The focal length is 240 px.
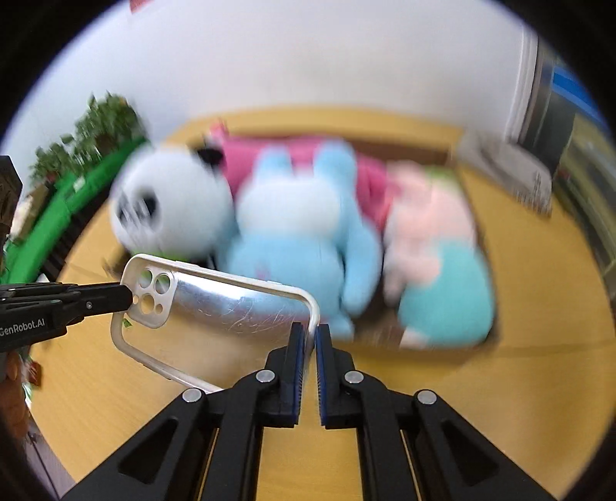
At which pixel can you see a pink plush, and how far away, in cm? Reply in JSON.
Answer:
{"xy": [431, 227], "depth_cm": 19.3}

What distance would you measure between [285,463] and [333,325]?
0.161m

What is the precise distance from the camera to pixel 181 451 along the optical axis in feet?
0.128

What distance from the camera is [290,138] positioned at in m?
0.395

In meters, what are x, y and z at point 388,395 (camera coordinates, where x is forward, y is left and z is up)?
(0.063, -0.025, -0.040)

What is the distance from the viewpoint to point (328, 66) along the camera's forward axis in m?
0.588

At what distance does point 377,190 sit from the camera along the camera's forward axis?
31.3 cm

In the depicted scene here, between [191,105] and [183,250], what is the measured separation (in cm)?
95.0

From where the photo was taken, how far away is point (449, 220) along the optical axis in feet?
0.632

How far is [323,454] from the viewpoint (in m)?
0.187

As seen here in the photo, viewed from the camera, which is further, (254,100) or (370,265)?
(254,100)

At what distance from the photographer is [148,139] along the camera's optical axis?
0.909 metres

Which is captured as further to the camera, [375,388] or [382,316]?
[382,316]

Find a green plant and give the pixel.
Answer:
(96, 127)

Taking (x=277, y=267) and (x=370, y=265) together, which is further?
(x=370, y=265)

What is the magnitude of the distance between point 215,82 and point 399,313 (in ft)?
3.310

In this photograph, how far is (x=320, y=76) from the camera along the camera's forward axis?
629mm

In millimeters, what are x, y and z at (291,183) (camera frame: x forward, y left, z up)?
(222, 18, 81)

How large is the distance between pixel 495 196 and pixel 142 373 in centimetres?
73.9
